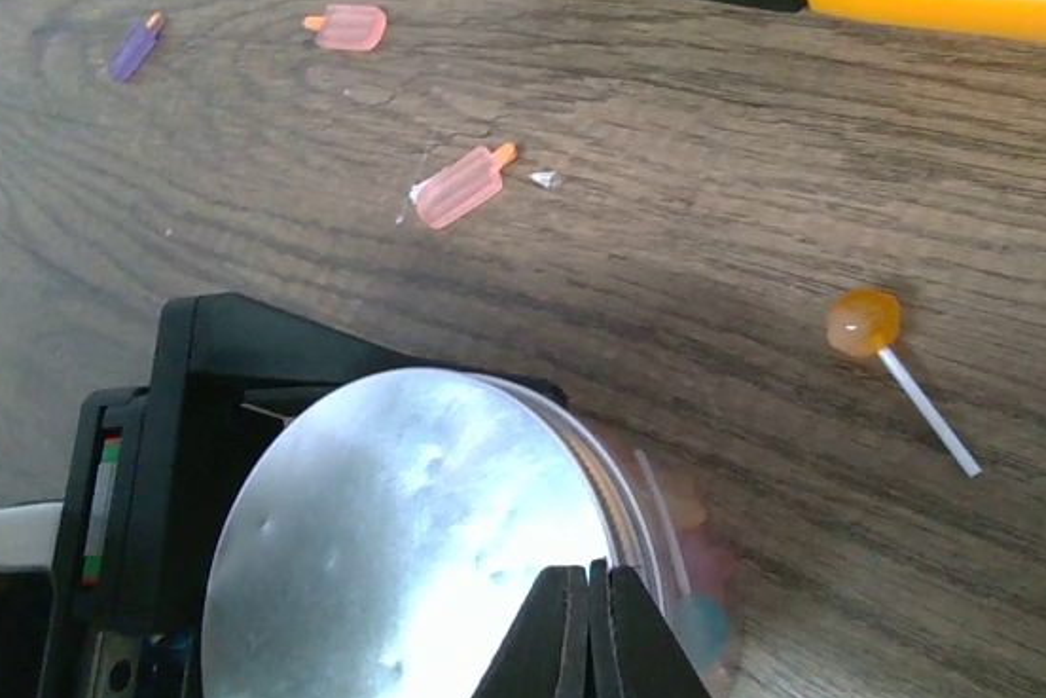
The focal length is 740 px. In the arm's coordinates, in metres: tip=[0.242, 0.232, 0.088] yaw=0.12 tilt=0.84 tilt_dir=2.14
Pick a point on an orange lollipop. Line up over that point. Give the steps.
Orange lollipop: pixel (866, 315)
Where the gripper would land: (739, 593)
Gap right in the picture ≈ 0.034 m
Gap up in the picture ≈ 0.054 m
Picture right, in the arm's axes = (cos(yaw), sin(yaw)) = (cos(0.12), sin(0.12)) = (0.993, 0.120)
Picture up, in the arm's axes = (-sin(yaw), cos(yaw)) = (-0.120, 0.993)
Move = gap right * picture right + gap up * picture up = 0.034 * (0.993, 0.120) + 0.054 * (-0.120, 0.993) = (0.027, 0.058) m
Goal = tip + move = (0.242, 0.232) + (0.027, 0.058) = (0.269, 0.290) m
Length of the move = sqrt(0.027^2 + 0.058^2) = 0.064 m
Lined up before the move (within 0.02 m)? 0.064 >= 0.02, so no
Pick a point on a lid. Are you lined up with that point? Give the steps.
Lid: pixel (391, 533)
Where the gripper would land: (739, 593)
Gap right in the picture ≈ -0.037 m
Gap up in the picture ≈ 0.011 m
Picture right, in the arm's axes = (cos(yaw), sin(yaw)) = (cos(0.12), sin(0.12)) = (0.993, 0.120)
Picture up, in the arm's axes = (-sin(yaw), cos(yaw)) = (-0.120, 0.993)
Move = gap right * picture right + gap up * picture up = -0.037 * (0.993, 0.120) + 0.011 * (-0.120, 0.993) = (-0.038, 0.006) m
Goal = tip + move = (0.242, 0.232) + (-0.038, 0.006) = (0.204, 0.238) m
Length of the move = sqrt((-0.038)^2 + 0.006^2) = 0.038 m
Lined up (within 0.02 m)? 0.038 >= 0.02, so no
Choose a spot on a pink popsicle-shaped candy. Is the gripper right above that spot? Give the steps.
Pink popsicle-shaped candy: pixel (461, 186)
Where the gripper would land: (739, 593)
Gap right in the picture ≈ -0.073 m
Gap up in the picture ≈ 0.113 m
Picture right, in the arm's axes = (cos(yaw), sin(yaw)) = (cos(0.12), sin(0.12)) = (0.993, 0.120)
Picture up, in the arm's axes = (-sin(yaw), cos(yaw)) = (-0.120, 0.993)
Move = gap right * picture right + gap up * picture up = -0.073 * (0.993, 0.120) + 0.113 * (-0.120, 0.993) = (-0.086, 0.103) m
Goal = tip + move = (0.242, 0.232) + (-0.086, 0.103) = (0.156, 0.335) m
Length of the move = sqrt((-0.086)^2 + 0.103^2) = 0.134 m
Lined up (within 0.02 m)? 0.134 >= 0.02, so no
